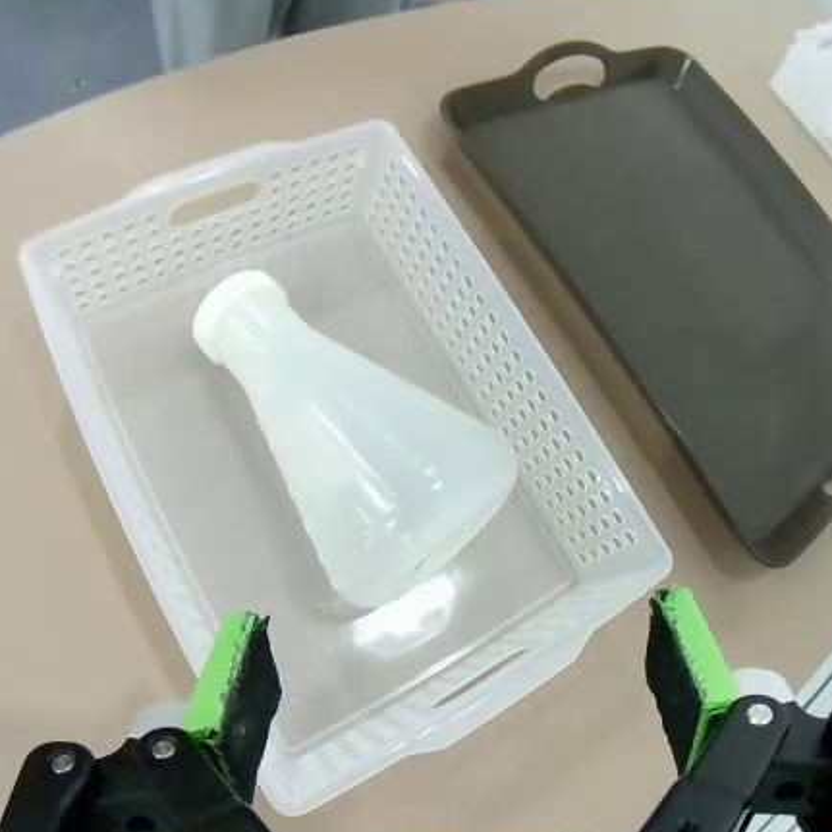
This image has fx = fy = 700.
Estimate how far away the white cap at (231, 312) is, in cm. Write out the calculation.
Real size ≈ 5.0 cm
Edge pixels: (199, 344), (269, 276)
Size in the image = √((269 − 199)² + (344 − 276)²) = 98 px
Depth = focal length × real size ÷ size in the image = 700 × 5.0 ÷ 98 = 35.7 cm
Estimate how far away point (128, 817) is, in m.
0.087
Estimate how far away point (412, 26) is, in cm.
51.3
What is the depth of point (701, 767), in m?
0.080
